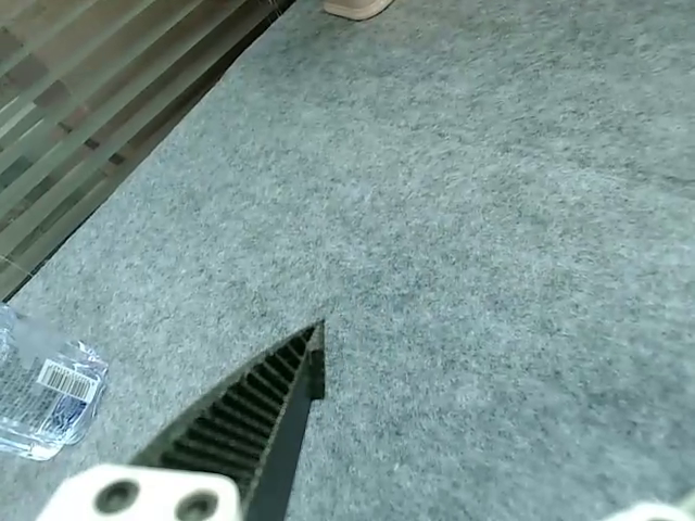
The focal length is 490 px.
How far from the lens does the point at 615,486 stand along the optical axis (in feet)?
0.472

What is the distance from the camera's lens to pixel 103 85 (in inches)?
15.71

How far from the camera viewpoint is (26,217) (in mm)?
385

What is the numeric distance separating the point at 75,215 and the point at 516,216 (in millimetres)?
342

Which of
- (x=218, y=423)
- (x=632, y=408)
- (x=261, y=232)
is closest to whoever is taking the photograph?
(x=218, y=423)

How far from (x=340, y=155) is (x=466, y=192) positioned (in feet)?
0.260

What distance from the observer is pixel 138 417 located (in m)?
0.224

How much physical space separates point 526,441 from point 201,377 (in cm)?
13.9

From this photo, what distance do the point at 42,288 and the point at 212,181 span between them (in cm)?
12.8

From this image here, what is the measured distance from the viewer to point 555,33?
0.879 feet

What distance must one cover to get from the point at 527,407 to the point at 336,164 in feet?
0.527

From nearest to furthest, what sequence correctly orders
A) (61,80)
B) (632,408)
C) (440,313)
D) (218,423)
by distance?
(218,423), (632,408), (440,313), (61,80)

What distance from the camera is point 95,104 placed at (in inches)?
15.68

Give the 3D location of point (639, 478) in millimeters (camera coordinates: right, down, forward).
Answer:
(87, 65, 143)

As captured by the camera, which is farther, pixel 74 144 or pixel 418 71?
pixel 74 144

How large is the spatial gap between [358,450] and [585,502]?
0.073 metres

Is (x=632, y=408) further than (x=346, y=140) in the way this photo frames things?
No

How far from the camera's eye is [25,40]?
357 mm

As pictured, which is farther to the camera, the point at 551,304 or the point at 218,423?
the point at 551,304

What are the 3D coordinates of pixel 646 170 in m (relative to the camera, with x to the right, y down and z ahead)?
(0.125, -0.034, 0.201)

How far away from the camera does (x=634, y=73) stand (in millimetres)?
232

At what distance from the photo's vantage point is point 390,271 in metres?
0.216

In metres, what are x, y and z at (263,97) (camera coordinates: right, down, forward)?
(-0.052, -0.108, 0.339)
